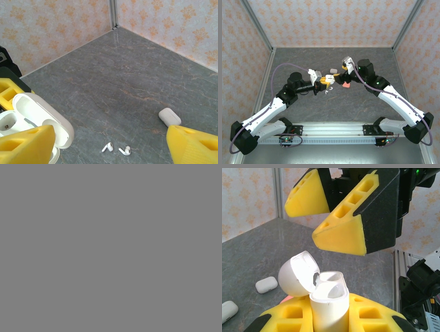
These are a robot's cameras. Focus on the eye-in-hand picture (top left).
1. 0.28 m: is the grey table at (143, 65) farther than that from the camera?
A. Yes B. No
A. Yes
2. Please report the distance between the lens and the surface at (186, 31).
A. 0.53 m B. 0.26 m C. 1.08 m D. 2.18 m
A. 0.53 m
3. From the camera's viewpoint, is the surface at (95, 24) closer in than the closed white case at (169, 116)?
A. No B. Yes
A. No
4. What's the camera depth reading for the surface at (9, 11)?
A. 0.25 m B. 0.52 m
B. 0.52 m
